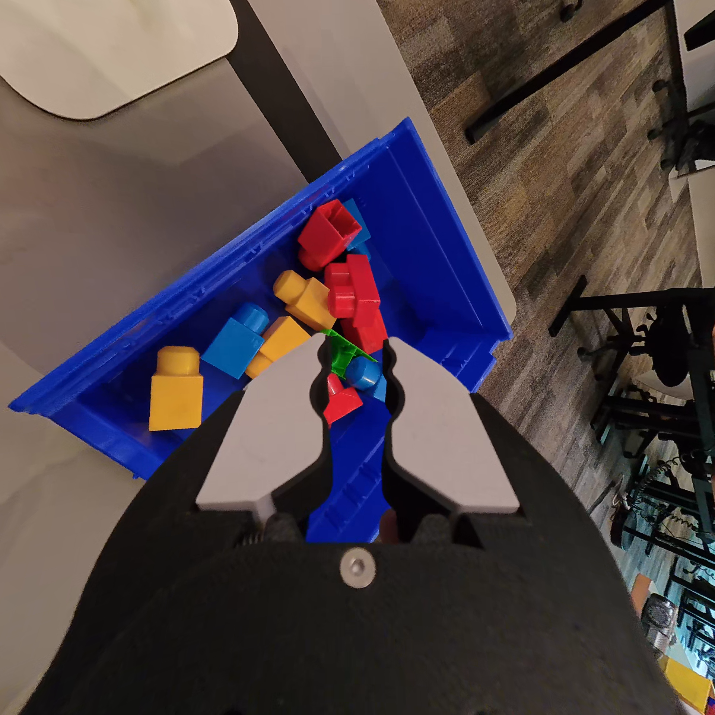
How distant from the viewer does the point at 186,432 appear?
24.5 centimetres

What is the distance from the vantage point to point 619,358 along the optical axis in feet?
7.377

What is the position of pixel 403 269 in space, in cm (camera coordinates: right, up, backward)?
(4.9, 9.5, -32.1)

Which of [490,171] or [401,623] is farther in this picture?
[490,171]

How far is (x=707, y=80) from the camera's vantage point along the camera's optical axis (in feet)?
8.616

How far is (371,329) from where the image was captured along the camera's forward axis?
0.929ft

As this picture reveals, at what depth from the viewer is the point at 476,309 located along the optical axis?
30.0 cm

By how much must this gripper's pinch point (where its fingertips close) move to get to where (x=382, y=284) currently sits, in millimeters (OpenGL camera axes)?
(27, 74, -189)

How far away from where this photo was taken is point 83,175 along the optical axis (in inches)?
7.99

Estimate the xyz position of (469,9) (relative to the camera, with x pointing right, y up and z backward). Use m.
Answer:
(0.522, 1.619, -1.394)

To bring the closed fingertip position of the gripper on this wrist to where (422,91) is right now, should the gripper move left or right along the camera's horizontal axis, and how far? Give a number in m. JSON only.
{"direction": "right", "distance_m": 0.281}

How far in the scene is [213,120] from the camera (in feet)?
0.788

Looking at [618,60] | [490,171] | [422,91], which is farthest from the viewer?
[618,60]

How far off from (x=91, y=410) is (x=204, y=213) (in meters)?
0.165

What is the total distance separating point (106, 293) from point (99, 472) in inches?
5.10

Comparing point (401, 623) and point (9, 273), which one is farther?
point (9, 273)

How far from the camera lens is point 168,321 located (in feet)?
0.623

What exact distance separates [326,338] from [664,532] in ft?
16.278

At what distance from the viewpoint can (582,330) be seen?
2.212m

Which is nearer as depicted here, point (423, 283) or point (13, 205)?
point (13, 205)

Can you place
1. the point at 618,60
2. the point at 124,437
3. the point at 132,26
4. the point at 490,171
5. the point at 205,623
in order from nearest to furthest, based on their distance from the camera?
the point at 205,623 → the point at 124,437 → the point at 132,26 → the point at 490,171 → the point at 618,60

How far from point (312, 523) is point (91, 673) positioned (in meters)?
0.241

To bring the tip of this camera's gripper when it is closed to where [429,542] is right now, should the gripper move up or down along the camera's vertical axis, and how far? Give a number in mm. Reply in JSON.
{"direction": "down", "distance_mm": 42}

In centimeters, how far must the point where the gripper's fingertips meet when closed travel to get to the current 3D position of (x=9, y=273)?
22.8

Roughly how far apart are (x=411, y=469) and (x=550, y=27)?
2770 millimetres

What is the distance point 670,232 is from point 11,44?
4.526 metres

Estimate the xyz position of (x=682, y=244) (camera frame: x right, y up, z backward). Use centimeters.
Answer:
(352.4, 122.2, -325.3)
